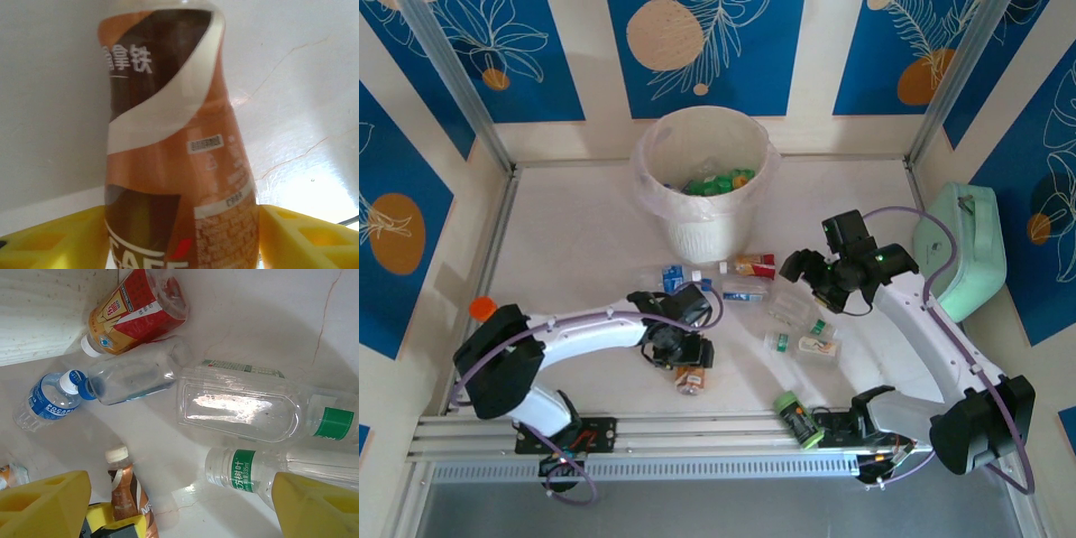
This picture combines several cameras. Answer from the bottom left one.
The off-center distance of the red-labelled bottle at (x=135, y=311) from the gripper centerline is 42 mm to the left.
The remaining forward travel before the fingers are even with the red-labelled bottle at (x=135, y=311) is 146 mm.
